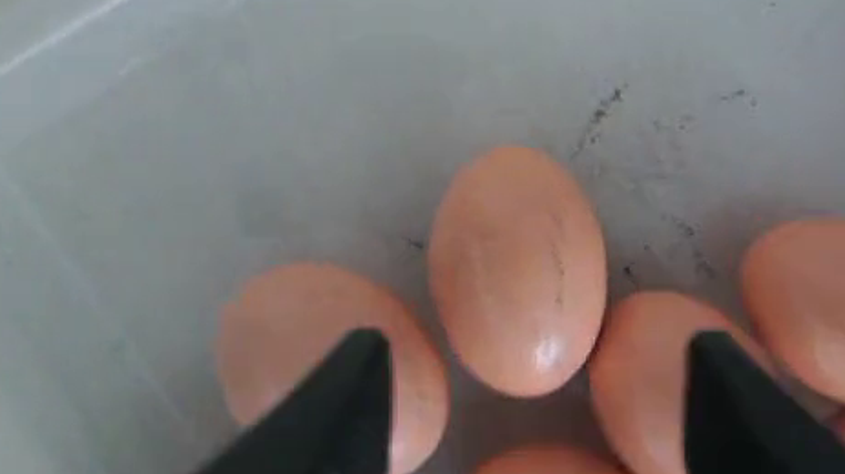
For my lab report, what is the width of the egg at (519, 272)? 4.1 cm
